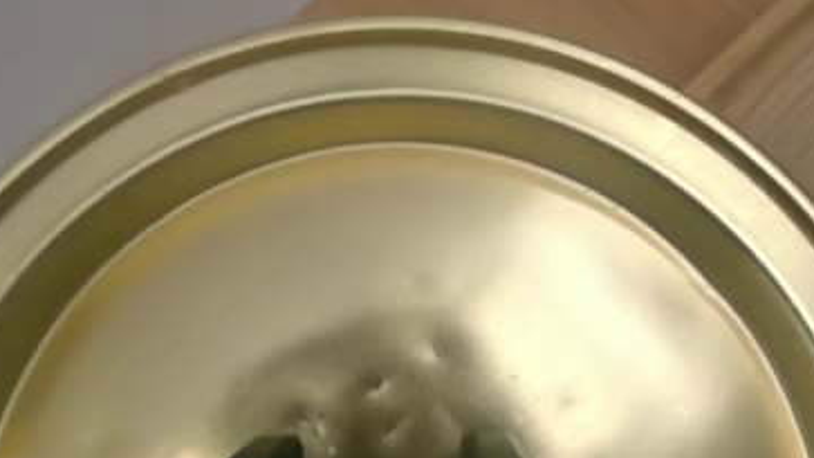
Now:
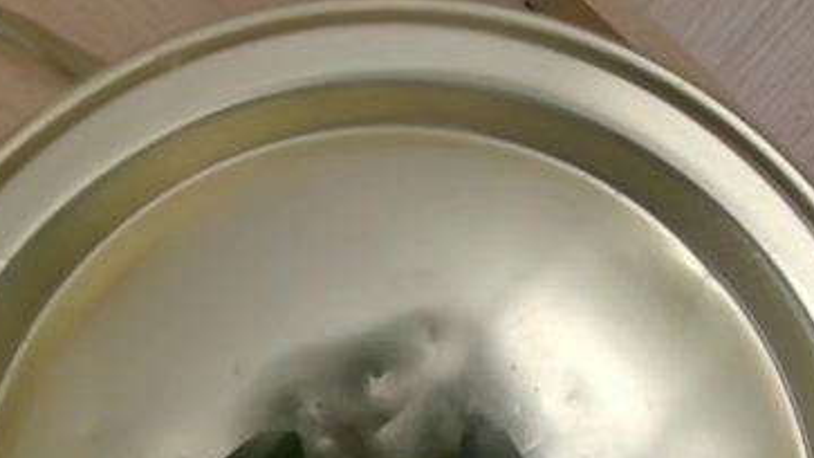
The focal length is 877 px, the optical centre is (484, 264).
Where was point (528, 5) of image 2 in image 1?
hidden
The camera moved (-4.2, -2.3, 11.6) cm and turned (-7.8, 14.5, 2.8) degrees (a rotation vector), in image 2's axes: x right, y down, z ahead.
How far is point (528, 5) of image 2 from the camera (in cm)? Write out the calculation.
Match in image 1: hidden, so can't triangulate
Depth by eye ≈ 21.6 cm
